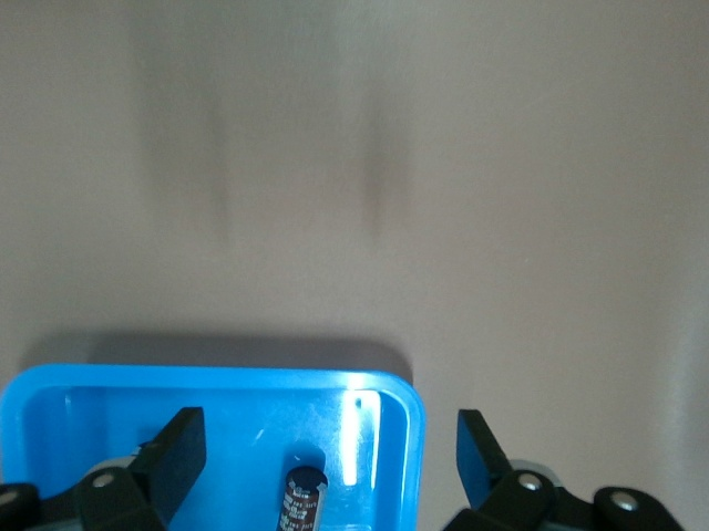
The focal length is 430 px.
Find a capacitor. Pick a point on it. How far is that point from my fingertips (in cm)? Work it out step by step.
Where the fingertips would meet: at (331, 432), depth ≈ 16.4 cm
Capacitor: at (302, 498), depth ≈ 28.3 cm
Forward = object depth − fingertip depth = 28.3 − 16.4 = 11.9 cm
Right of the fingertips ≈ -2.6 cm
Down from the fingertips ≈ 8.9 cm
Straight-line distance = √(forward² + right² + down²) = √(11.9² + (-2.6)² + 8.9²) = 15.1 cm
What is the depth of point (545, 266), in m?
0.300
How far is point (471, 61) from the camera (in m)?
0.270
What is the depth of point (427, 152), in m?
0.279
